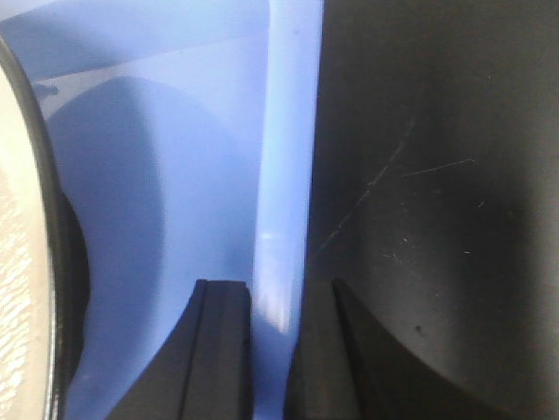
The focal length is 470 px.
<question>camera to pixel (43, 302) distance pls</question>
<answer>109 mm</answer>
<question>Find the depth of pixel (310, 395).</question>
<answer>75 mm</answer>
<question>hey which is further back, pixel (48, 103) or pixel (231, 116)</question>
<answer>Pixel (48, 103)</answer>
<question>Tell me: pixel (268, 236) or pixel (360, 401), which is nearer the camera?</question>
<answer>Pixel (360, 401)</answer>
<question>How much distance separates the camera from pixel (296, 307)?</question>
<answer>97 mm</answer>
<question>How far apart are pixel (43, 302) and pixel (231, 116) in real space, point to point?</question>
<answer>105 mm</answer>
